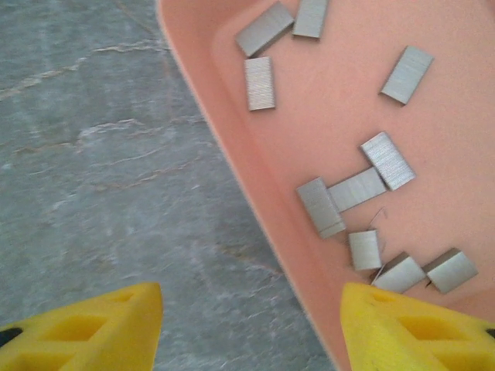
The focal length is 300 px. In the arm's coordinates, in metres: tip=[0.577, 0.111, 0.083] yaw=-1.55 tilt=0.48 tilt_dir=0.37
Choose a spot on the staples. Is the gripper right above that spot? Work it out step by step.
Staples: pixel (387, 166)
Spot straight below the gripper: (272, 252)
Error right in the image ≈ 0.052 m
Error up in the image ≈ 0.042 m
Image right, in the arm's axes = (cos(yaw), sin(yaw)) = (cos(-1.55), sin(-1.55)) = (0.021, -1.000)
Image up, in the arm's axes = (-sin(yaw), cos(yaw)) = (1.000, 0.021)
Move = error right × image right + error up × image up = 0.052 × (0.021, -1.000) + 0.042 × (1.000, 0.021) = (0.043, -0.051) m
Goal = tip + move = (0.577, 0.111) + (0.043, -0.051) = (0.620, 0.060) m
Distance to move = √(0.043² + (-0.051)²) = 0.067 m
Lined up (within 0.02 m)? 0.067 ≥ 0.02, so no
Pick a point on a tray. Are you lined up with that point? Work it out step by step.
Tray: pixel (240, 155)
Spot straight below the gripper: (272, 252)
Error right in the image ≈ -0.009 m
Error up in the image ≈ 0.046 m
Image right, in the arm's axes = (cos(yaw), sin(yaw)) = (cos(-1.55), sin(-1.55)) = (0.021, -1.000)
Image up, in the arm's axes = (-sin(yaw), cos(yaw)) = (1.000, 0.021)
Move = error right × image right + error up × image up = -0.009 × (0.021, -1.000) + 0.046 × (1.000, 0.021) = (0.046, 0.010) m
Goal = tip + move = (0.577, 0.111) + (0.046, 0.010) = (0.623, 0.121) m
Distance to move = √(0.046² + 0.010²) = 0.047 m
Lined up (within 0.02 m)? 0.047 ≥ 0.02, so no
